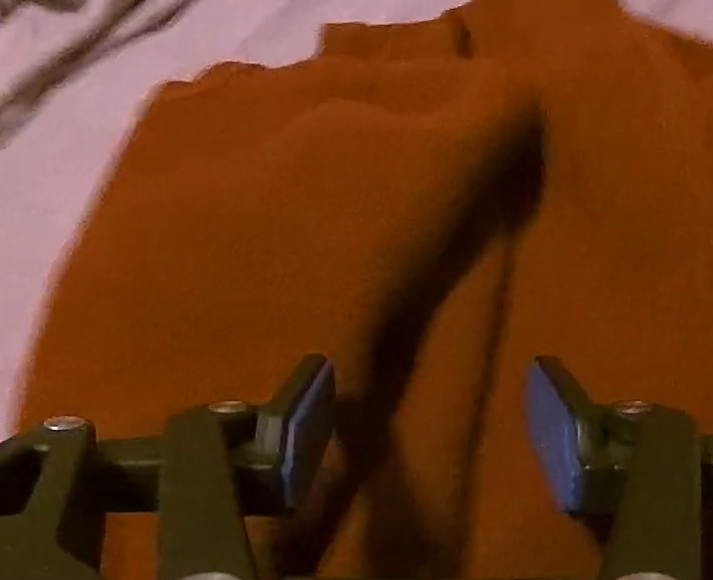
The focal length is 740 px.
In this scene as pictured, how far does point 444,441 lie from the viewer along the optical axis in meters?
0.154

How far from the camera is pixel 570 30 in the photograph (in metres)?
0.192

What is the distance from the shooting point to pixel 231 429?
0.326ft

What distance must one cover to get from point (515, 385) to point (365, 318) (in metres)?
0.036

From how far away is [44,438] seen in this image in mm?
88

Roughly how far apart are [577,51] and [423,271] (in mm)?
73

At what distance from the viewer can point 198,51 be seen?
44.4 centimetres

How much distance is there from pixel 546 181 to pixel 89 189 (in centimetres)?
35.8

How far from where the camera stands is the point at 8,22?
2.158ft

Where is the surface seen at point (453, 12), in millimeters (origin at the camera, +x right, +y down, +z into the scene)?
(36, -105, 267)

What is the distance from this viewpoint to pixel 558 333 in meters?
0.153

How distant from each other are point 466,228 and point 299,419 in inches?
3.23

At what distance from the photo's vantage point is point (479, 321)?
16.4 cm

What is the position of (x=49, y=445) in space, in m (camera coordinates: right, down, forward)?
(-0.039, 0.020, 0.086)

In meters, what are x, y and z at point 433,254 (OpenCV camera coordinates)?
(0.017, -0.008, 0.167)

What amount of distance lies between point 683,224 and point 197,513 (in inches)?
4.39

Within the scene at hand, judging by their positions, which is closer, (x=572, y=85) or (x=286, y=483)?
(x=286, y=483)

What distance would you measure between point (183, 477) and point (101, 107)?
1.618 ft

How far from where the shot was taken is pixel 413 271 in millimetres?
166
